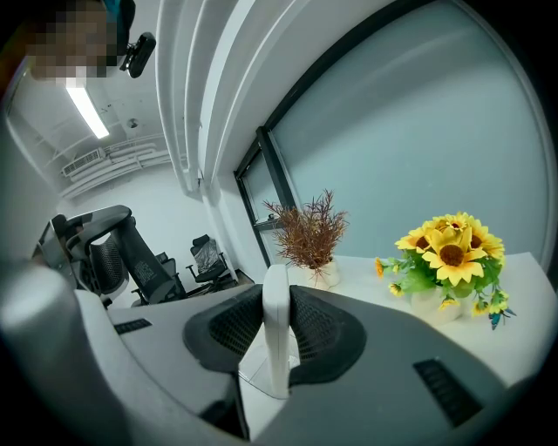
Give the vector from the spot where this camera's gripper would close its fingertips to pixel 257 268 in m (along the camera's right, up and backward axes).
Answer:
(-0.305, -0.642, -1.782)

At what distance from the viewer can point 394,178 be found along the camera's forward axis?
489 millimetres

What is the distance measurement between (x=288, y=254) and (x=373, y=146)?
25.86 inches

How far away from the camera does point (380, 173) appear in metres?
0.54

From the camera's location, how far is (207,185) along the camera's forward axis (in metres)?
2.26

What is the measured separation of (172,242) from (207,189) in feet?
4.14

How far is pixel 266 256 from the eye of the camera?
76.71 inches

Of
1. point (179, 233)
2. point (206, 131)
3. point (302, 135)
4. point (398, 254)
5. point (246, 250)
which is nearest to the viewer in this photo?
point (398, 254)

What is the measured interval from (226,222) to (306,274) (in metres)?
2.04

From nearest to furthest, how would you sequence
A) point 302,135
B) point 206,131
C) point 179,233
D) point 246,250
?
point 302,135 → point 206,131 → point 246,250 → point 179,233

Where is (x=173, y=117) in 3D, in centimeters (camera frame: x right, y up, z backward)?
(-82.9, 83.5, -70.8)

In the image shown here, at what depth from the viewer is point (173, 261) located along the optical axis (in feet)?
5.51

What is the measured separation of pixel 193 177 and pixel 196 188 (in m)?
0.52

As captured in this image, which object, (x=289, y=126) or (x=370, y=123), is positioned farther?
(x=289, y=126)

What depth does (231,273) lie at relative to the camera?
2.29 metres

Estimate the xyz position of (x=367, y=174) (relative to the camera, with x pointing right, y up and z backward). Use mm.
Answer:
(467, 250, -594)

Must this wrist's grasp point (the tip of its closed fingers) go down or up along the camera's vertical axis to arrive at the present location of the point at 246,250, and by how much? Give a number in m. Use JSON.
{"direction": "down", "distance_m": 0.350}

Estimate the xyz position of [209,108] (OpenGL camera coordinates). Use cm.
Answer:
(-59.6, 98.7, -85.0)

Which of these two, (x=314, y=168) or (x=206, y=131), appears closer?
(x=314, y=168)

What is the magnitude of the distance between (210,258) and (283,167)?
204.1cm

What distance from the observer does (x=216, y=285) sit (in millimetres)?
2032

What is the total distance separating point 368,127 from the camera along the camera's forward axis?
49.0cm

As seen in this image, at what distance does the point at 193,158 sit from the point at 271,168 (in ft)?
3.44

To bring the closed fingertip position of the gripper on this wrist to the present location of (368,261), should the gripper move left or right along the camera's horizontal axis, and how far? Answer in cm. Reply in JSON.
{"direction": "right", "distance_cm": 30.3}

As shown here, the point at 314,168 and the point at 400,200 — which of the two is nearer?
the point at 400,200

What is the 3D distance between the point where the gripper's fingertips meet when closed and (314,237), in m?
0.23

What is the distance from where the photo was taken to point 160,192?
2.08 m
